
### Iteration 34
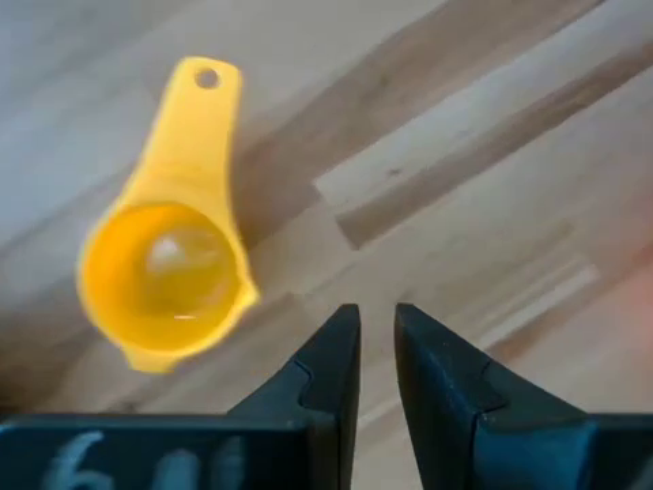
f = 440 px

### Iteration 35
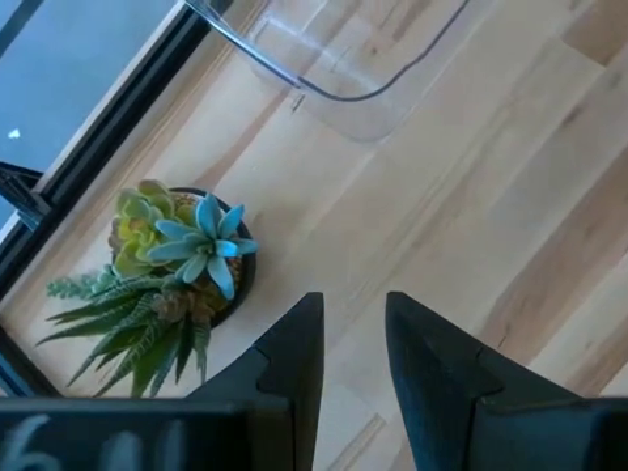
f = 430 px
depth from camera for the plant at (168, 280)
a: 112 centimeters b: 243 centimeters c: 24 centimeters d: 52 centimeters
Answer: c
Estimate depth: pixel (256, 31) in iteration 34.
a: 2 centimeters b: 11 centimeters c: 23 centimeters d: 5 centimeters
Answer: c
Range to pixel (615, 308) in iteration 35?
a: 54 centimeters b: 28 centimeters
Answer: b
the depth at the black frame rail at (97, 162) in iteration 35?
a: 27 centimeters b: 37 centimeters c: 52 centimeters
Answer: b
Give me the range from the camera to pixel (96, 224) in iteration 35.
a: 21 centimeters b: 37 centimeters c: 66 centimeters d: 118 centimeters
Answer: b
